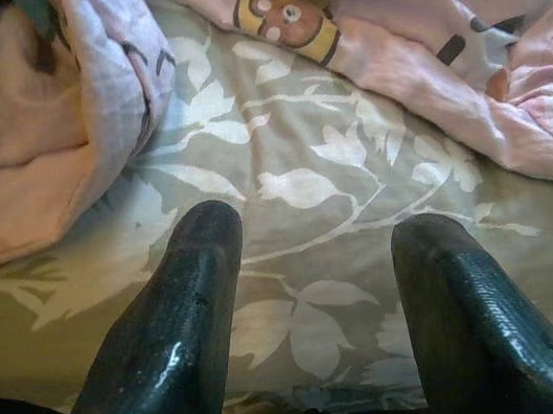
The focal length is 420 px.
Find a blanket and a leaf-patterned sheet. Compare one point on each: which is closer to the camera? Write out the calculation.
Blanket: pixel (65, 69), depth ≈ 20.4 cm
Leaf-patterned sheet: pixel (320, 161), depth ≈ 23.2 cm
Comparison: 20.4 < 23.2
Closer: blanket
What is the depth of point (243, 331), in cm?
21.7
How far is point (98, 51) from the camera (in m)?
0.166
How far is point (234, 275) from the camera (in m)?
0.099
